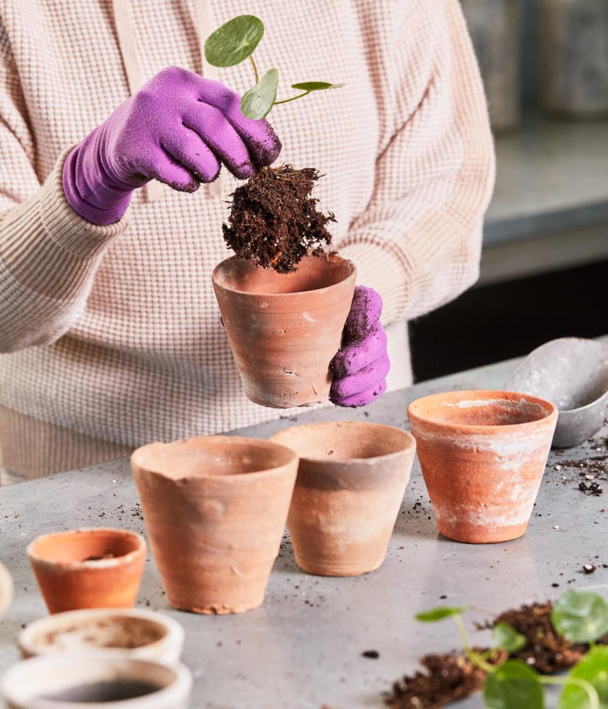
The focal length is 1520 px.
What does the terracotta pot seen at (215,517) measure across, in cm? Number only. 12.9
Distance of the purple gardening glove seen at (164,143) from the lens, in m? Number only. 1.244
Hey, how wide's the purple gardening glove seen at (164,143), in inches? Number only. 3.6
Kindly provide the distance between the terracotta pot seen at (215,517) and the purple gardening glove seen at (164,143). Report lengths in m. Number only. 0.329
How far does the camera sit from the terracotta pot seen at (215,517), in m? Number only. 1.095
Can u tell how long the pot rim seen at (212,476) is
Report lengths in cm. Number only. 12.1
